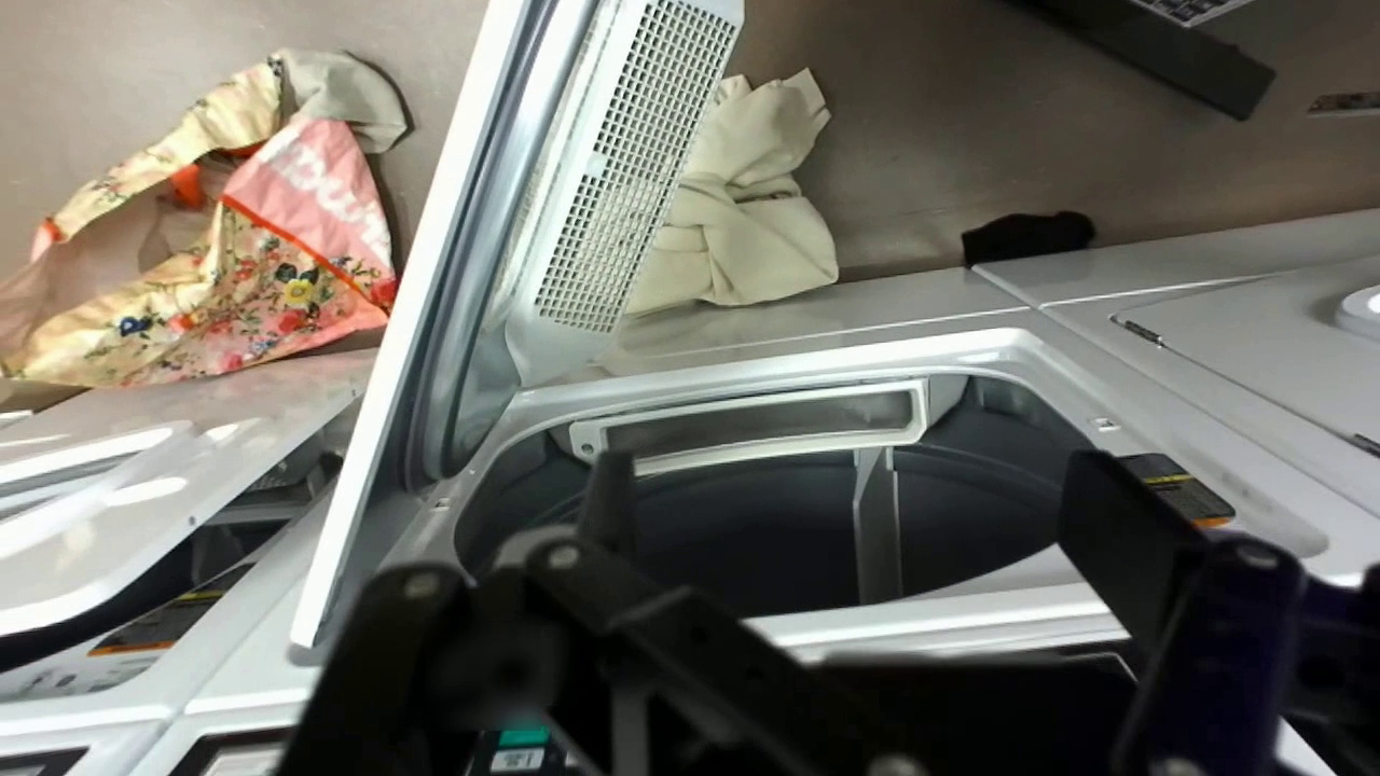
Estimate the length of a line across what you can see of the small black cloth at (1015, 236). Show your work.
Actual span ≈ 18.9 cm
Edges: (962, 245), (1093, 224)
Span in pixels = √((1093 − 962)² + (245 − 224)²) = 133 px
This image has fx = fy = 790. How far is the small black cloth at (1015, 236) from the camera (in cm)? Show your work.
Depth = focal length × actual span / span in pixels = 790 × 18.9 / 133 = 112.3 cm
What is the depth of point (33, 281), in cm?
94.6
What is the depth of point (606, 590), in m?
0.108
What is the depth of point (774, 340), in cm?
94.4
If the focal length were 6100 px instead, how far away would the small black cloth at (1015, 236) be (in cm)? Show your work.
Depth = focal length × actual span / span in pixels = 6100 × 18.9 / 133 = 866.8 cm
